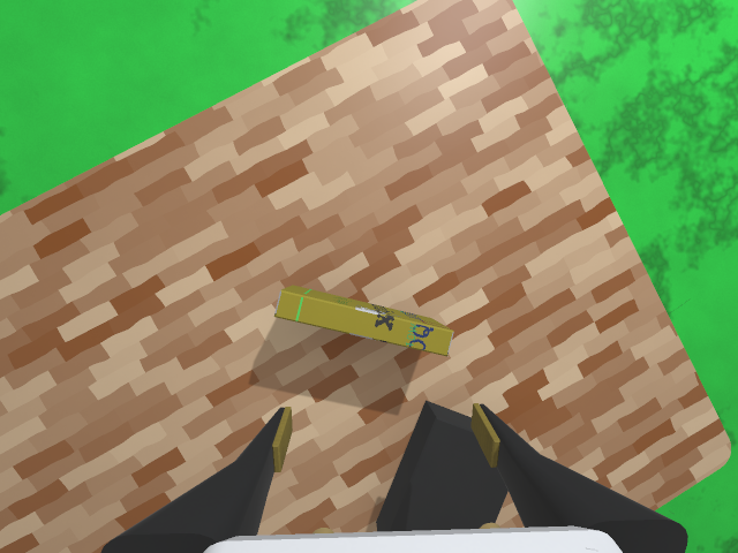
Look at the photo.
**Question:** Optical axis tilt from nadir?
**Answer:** About 5 deg.

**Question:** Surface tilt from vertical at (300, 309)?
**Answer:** About 90 deg.

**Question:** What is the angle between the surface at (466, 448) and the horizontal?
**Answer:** About 0 deg.

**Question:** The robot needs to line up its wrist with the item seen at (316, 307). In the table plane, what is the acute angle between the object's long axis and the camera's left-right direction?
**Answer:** About 14 deg.

